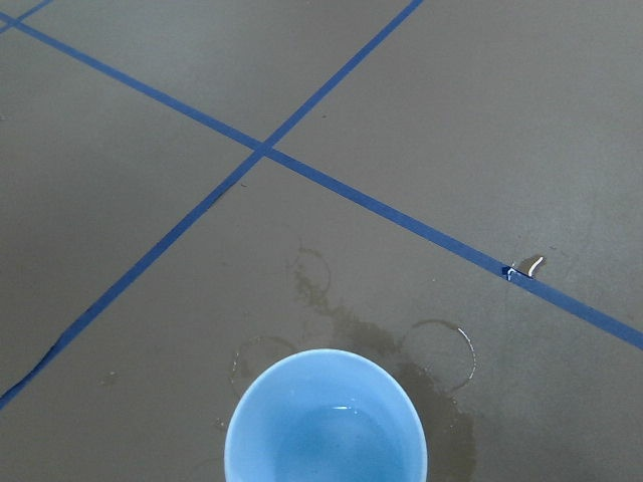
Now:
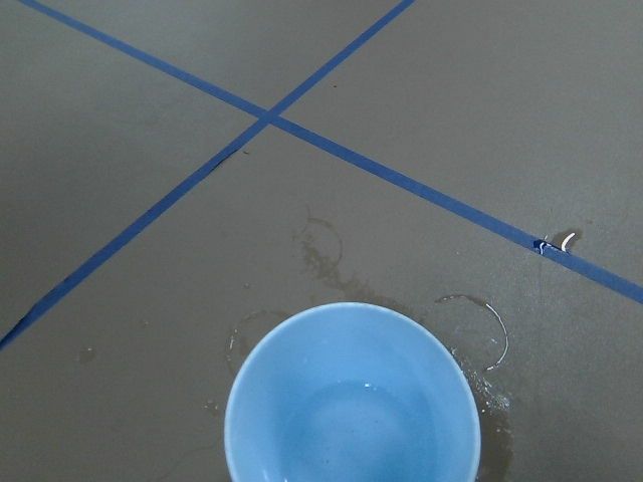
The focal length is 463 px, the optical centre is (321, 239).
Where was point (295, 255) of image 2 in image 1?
[289, 284]
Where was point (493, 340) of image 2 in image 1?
[463, 362]
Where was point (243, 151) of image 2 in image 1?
[241, 183]
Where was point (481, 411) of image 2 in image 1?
[449, 426]
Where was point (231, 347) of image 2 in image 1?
[234, 370]
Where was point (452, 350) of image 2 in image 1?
[427, 372]
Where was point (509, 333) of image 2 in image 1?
[477, 355]
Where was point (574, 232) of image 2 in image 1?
[541, 257]
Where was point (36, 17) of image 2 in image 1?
[44, 49]
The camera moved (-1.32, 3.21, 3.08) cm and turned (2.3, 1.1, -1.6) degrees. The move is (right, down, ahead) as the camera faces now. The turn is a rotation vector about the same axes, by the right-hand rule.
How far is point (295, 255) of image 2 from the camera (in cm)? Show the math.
Same point in image 1: (289, 284)
Lens distortion: small
Corrected for the turn = (289, 284) rotated by (-2.3, -1.1, 1.6) degrees = (278, 302)
Parallax in y = 302 - 255 = 47 px
Pixels from centre = 302 - 239 = 63 px
Depth = (focal length * move down - pixels from centre * move ahead) / parallax = (463 * 3.21 - 63 * 3.08) / 47 = (1486.23 - 194.04) / 47 = 1292.19 / 47 = 27.5 cm
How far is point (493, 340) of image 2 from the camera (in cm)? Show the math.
Same point in image 1: (463, 362)
Lens distortion: small
Corrected for the turn = (463, 362) rotated by (-2.3, -1.1, 1.6) degrees = (451, 385)
Parallax in y = 385 - 340 = 45 px
Pixels from centre = 385 - 239 = 146 px
Depth = (focal length * move down - pixels from centre * move ahead) / parallax = (463 * 3.21 - 146 * 3.08) / 45 = (1486.23 - 449.68) / 45 = 1036.55 / 45 = 23.0 cm
